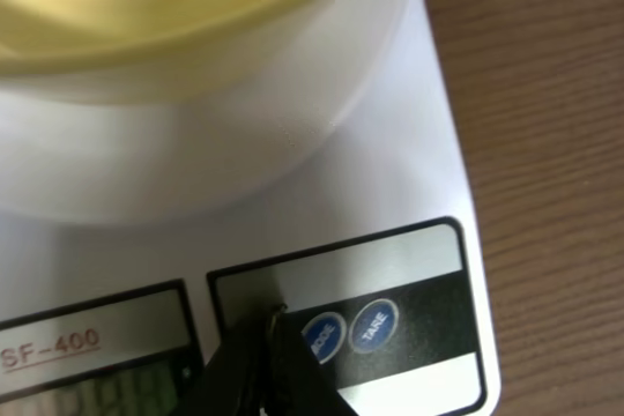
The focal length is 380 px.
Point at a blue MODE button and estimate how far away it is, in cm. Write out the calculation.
Pixel: (324, 331)
Edges: (315, 316), (338, 350)
Span in pixels = √((338 − 315)² + (350 − 316)²) = 41 px
Actual span ≈ 1.1 cm
Depth = focal length × actual span / span in pixels = 380 × 1.1 / 41 = 10.2 cm
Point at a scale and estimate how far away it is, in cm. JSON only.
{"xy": [82, 313], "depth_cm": 8.9}
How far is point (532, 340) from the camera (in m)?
0.122
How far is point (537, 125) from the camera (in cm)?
12.6
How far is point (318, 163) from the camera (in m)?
0.095
